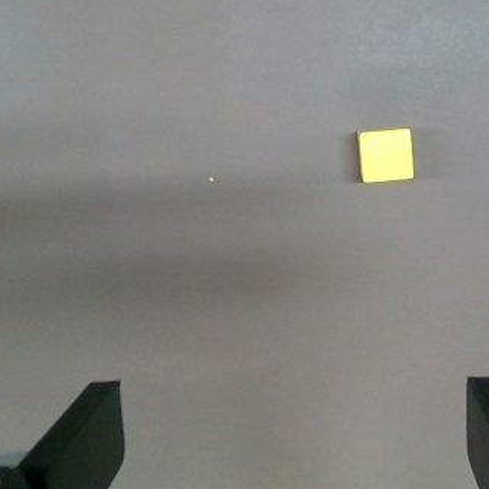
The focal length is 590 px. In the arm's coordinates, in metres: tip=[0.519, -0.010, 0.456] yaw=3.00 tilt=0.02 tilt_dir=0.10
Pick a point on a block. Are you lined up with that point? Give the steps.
Block: at (386, 153)
Where the gripper would land: (329, 179)
Error right in the image ≈ 0.057 m
Error up in the image ≈ 0.030 m
Image right, in the arm's axes = (cos(yaw), sin(yaw)) = (cos(3.00), sin(3.00)) = (-0.990, 0.141)
Image up, in the arm's axes = (-sin(yaw), cos(yaw)) = (-0.141, -0.990)
Move = error right × image right + error up × image up = 0.057 × (-0.990, 0.141) + 0.030 × (-0.141, -0.990) = (-0.061, -0.022) m
New position = tip + move = (0.519, -0.010) + (-0.061, -0.022) = (0.458, -0.032) m
Length of the move = √((-0.061)² + (-0.022)²) = 0.065 m
Lined up (within 0.02 m)? 0.065 ≥ 0.02, so no
